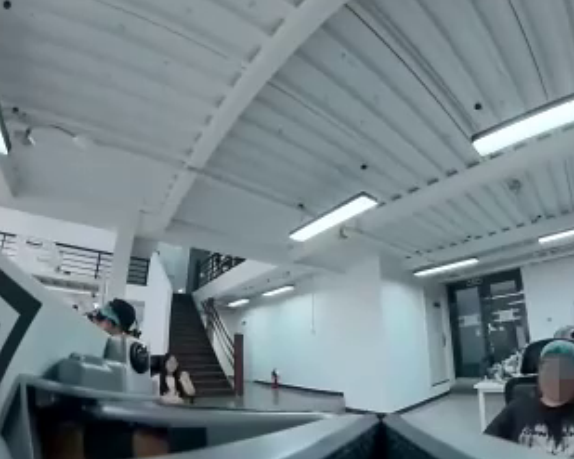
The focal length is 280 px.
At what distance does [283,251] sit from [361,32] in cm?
363.2

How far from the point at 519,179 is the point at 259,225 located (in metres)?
3.316

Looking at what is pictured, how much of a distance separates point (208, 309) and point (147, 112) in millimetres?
5513

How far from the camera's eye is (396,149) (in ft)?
7.718

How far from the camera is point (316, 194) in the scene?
3.189m

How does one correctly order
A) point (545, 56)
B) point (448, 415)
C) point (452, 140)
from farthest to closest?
point (448, 415)
point (452, 140)
point (545, 56)

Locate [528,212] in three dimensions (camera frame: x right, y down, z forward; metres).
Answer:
(3.164, -0.369, 2.879)

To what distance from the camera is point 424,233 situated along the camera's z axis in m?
3.879

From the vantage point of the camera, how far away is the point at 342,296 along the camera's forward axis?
5.069 metres

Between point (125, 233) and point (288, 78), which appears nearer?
point (288, 78)

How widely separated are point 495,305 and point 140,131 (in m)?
5.529

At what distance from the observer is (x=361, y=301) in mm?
4687

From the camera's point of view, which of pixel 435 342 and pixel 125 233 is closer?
pixel 125 233

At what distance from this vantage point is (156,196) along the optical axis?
340.1 cm

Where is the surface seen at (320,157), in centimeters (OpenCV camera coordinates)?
(28.4, -66.4, 259.8)

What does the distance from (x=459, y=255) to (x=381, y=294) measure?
4.993 feet

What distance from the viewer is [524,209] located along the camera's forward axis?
2826mm

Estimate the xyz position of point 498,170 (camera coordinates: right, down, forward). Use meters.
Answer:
(1.859, -0.634, 2.086)

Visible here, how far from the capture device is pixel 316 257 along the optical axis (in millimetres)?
5035

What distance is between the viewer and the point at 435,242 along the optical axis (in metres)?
4.173

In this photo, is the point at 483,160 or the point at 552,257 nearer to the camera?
the point at 483,160

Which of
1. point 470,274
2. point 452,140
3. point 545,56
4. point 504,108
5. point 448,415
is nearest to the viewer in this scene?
point 545,56

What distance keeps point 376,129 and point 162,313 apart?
5.048 metres
